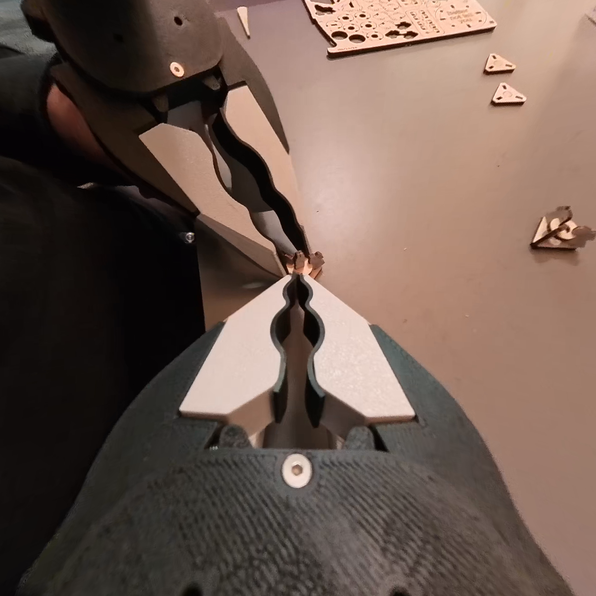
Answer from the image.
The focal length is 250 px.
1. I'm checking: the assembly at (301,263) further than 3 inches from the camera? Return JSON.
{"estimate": true}
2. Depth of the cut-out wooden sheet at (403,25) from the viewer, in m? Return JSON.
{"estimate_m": 0.276}
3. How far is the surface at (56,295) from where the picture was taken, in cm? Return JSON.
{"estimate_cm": 14.1}
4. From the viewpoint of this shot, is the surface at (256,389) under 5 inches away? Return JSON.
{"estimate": true}
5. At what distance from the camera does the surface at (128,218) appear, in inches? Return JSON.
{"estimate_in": 7.3}
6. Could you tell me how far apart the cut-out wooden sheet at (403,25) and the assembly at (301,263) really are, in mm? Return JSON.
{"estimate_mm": 323}
